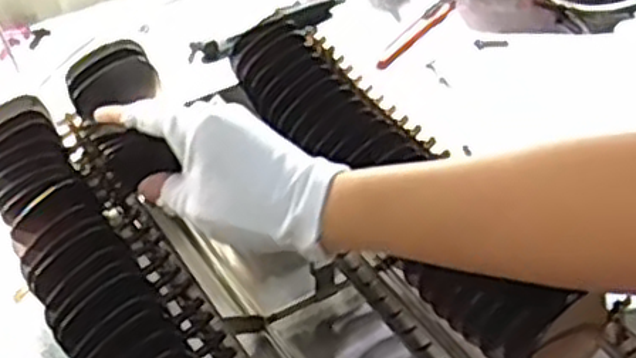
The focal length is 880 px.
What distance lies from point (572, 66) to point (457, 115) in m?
0.113

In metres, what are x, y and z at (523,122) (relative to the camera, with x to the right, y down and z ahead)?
(0.165, -0.045, 0.725)

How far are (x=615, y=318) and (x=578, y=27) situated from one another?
0.417 metres

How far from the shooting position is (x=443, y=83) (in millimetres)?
726

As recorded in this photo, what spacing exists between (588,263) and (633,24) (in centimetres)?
47.4

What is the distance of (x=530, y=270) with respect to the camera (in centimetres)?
39.6

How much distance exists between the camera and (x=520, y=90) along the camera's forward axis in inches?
28.97

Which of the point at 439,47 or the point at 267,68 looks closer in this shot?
the point at 267,68

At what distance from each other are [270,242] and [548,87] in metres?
0.381

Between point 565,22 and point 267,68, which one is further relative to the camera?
point 565,22

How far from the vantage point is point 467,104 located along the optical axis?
720 mm

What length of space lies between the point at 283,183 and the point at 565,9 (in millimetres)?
474

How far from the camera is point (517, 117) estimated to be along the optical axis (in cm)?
72.5

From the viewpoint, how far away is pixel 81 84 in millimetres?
525

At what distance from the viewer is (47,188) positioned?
48.7cm

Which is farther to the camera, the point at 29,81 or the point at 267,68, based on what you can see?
the point at 29,81

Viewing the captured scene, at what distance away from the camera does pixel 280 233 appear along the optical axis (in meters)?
0.437

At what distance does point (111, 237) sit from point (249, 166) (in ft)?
0.278

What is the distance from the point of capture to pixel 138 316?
410mm

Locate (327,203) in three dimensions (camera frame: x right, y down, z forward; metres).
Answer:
(0.004, 0.012, 0.424)

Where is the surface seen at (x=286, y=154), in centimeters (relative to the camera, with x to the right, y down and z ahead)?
(-1.7, -1.3, 45.3)
